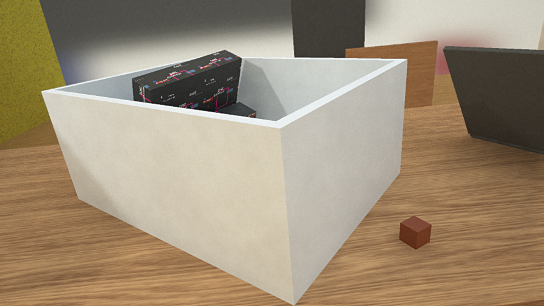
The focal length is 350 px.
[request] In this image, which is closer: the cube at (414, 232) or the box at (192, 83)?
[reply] cube
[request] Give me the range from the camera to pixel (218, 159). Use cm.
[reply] 30.2
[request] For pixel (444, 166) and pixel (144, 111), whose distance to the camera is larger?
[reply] pixel (444, 166)
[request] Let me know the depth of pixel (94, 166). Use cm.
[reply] 46.2
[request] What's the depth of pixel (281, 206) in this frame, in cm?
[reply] 27.7
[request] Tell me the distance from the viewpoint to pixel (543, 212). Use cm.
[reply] 41.1
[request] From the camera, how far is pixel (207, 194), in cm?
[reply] 33.1
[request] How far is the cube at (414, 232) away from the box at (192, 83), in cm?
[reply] 35.4
